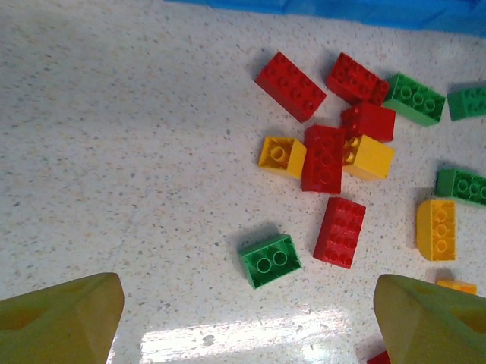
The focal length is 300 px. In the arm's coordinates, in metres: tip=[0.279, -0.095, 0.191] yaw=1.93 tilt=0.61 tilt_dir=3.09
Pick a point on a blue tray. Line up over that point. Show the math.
Blue tray: pixel (444, 15)
Where the gripper would land: (194, 235)
Offset right in the image ≈ 0.233 m
Offset up in the image ≈ 0.215 m
Image right, in the arm's axes = (cos(yaw), sin(yaw)) = (cos(1.93), sin(1.93)) = (-0.352, 0.936)
Image up, in the arm's axes = (-sin(yaw), cos(yaw)) = (-0.936, -0.352)
Move = offset right × image right + offset up × image up = 0.233 × (-0.352, 0.936) + 0.215 × (-0.936, -0.352) = (-0.283, 0.142) m
Target = tip + move = (0.279, -0.095) + (-0.283, 0.142) = (-0.004, 0.047) m
Distance to move = √((-0.283)² + 0.142²) = 0.317 m
Lined up already (within 0.02 m)? 0.317 ≥ 0.02, so no
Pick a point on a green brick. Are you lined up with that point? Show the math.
Green brick: pixel (414, 100)
Where the gripper would land: (194, 235)
Offset right in the image ≈ 0.232 m
Offset up in the image ≈ 0.142 m
Image right, in the arm's axes = (cos(yaw), sin(yaw)) = (cos(1.93), sin(1.93)) = (-0.352, 0.936)
Image up, in the arm's axes = (-sin(yaw), cos(yaw)) = (-0.936, -0.352)
Move = offset right × image right + offset up × image up = 0.232 × (-0.352, 0.936) + 0.142 × (-0.936, -0.352) = (-0.215, 0.167) m
Target = tip + move = (0.279, -0.095) + (-0.215, 0.167) = (0.064, 0.072) m
Distance to move = √((-0.215)² + 0.167²) = 0.272 m
Lined up (within 0.02 m)? 0.272 ≥ 0.02, so no
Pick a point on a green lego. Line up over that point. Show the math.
Green lego: pixel (468, 101)
Where the gripper would land: (194, 235)
Offset right in the image ≈ 0.299 m
Offset up in the image ≈ 0.145 m
Image right, in the arm's axes = (cos(yaw), sin(yaw)) = (cos(1.93), sin(1.93)) = (-0.352, 0.936)
Image up, in the arm's axes = (-sin(yaw), cos(yaw)) = (-0.936, -0.352)
Move = offset right × image right + offset up × image up = 0.299 × (-0.352, 0.936) + 0.145 × (-0.936, -0.352) = (-0.241, 0.229) m
Target = tip + move = (0.279, -0.095) + (-0.241, 0.229) = (0.038, 0.134) m
Distance to move = √((-0.241)² + 0.229²) = 0.332 m
Lined up already (within 0.02 m)? 0.332 ≥ 0.02, so no
